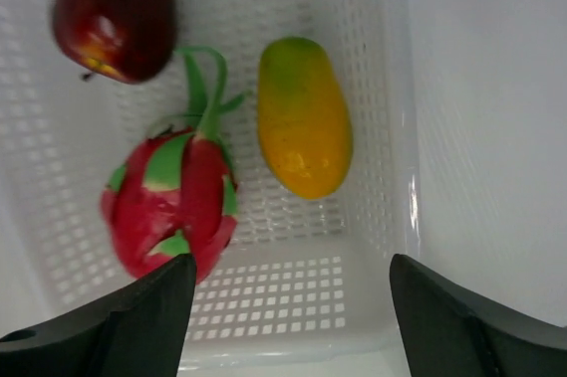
The yellow-orange oval fruit lies roughly 12.1 centimetres from the fingertips.
